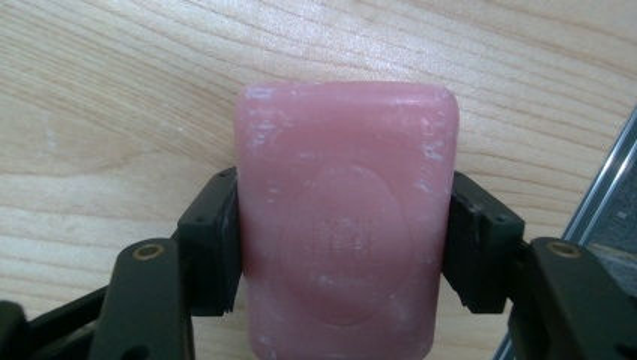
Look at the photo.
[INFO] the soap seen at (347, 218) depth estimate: 3 inches.
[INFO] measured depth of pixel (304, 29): 4 inches.
